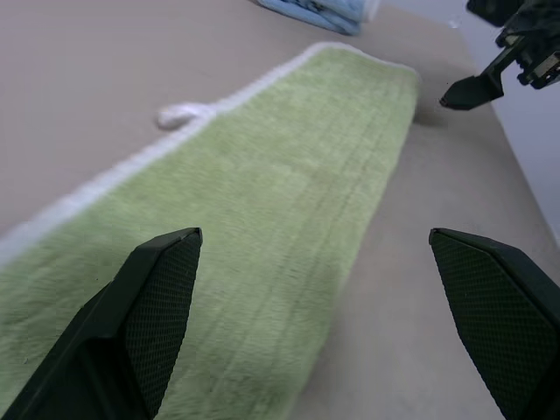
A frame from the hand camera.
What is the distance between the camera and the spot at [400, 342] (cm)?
15.8 cm.
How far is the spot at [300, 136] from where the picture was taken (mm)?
228 mm.
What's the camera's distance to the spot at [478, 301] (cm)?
7.7 cm.
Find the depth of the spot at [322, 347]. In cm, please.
14.3 cm.
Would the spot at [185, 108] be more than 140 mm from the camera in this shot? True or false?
True.
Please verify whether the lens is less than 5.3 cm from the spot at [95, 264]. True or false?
False.
